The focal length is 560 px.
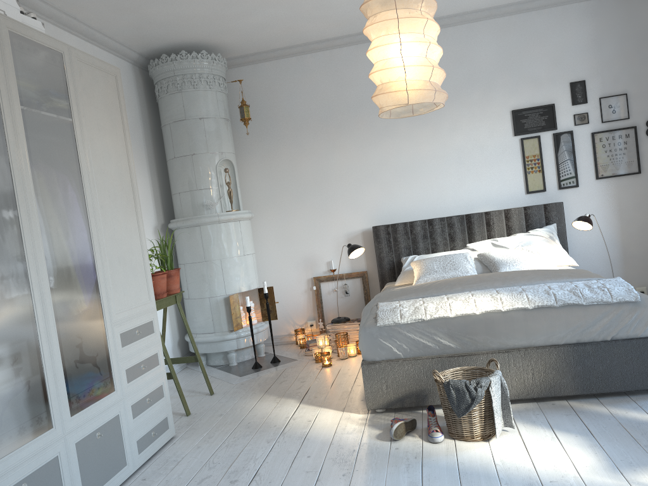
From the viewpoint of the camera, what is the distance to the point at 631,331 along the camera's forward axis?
2.98 m

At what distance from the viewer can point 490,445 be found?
8.70 feet

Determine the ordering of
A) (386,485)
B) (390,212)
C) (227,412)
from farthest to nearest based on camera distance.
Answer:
(390,212) > (227,412) > (386,485)

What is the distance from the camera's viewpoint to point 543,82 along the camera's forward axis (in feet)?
16.4

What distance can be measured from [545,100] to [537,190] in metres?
0.80

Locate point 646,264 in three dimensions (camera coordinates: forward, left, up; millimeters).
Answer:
(4965, -2853, -102)

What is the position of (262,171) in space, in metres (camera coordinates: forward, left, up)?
(5.49, 0.60, 0.80)

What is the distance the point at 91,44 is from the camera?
4.33 metres

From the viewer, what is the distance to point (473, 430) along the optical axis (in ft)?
8.87

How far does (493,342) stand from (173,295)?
2222 mm

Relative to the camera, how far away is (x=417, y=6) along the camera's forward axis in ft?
7.70

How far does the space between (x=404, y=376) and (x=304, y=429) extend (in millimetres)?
642

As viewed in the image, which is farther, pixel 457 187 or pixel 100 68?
pixel 457 187

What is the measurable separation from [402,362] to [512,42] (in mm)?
3335

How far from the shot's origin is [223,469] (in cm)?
278

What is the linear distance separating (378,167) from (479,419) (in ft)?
10.1

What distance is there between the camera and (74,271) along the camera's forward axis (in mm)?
3257

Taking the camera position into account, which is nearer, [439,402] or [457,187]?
[439,402]

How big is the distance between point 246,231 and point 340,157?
115 centimetres

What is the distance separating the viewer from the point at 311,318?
218 inches

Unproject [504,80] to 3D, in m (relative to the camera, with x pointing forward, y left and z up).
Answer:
(5.05, -1.62, 1.55)

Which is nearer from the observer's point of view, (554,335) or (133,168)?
(554,335)

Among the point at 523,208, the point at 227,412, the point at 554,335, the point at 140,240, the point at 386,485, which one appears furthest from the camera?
the point at 523,208
